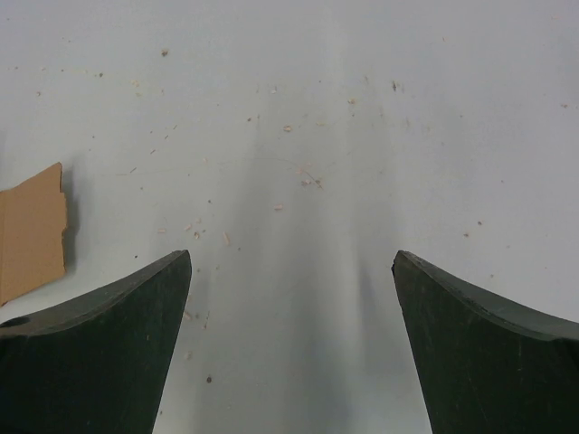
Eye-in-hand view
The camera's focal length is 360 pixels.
To be in line with the cardboard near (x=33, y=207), the fingertips should slide 18.0 centimeters to the left.
The approach depth from the fingertips to the cardboard is about 8.0 centimeters.
